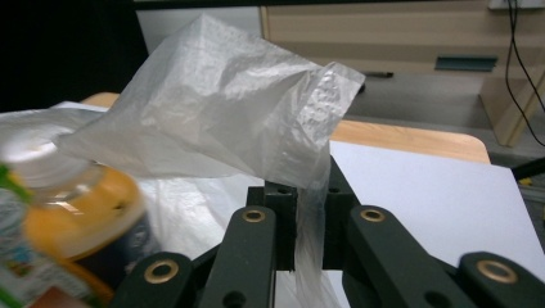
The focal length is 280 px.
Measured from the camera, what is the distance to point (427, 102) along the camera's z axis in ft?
5.444

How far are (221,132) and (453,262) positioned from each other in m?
0.251

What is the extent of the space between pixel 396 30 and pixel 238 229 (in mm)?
1359

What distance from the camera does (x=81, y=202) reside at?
143mm

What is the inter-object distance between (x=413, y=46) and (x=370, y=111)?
1.569 feet

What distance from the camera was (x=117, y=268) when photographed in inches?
6.37

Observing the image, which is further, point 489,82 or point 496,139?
point 489,82

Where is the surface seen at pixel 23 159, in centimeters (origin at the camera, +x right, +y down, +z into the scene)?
(-11.4, 0.3, 12.7)

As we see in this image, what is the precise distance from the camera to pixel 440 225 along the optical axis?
0.273m

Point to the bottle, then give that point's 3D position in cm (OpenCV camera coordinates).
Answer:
(77, 205), at (-10.0, 2.7, 14.2)

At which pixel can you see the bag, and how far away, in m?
[219, 121], 0.094 m

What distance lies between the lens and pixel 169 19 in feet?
5.008

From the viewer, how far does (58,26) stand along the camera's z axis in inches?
45.45

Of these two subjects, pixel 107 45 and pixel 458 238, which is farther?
pixel 107 45

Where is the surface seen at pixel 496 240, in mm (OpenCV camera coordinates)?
(206, 80, 255)

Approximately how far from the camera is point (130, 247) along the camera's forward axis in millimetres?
164

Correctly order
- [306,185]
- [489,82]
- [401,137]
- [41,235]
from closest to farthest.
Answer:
[306,185] → [41,235] → [401,137] → [489,82]

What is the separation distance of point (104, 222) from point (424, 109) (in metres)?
1.759

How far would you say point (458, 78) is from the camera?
1871mm
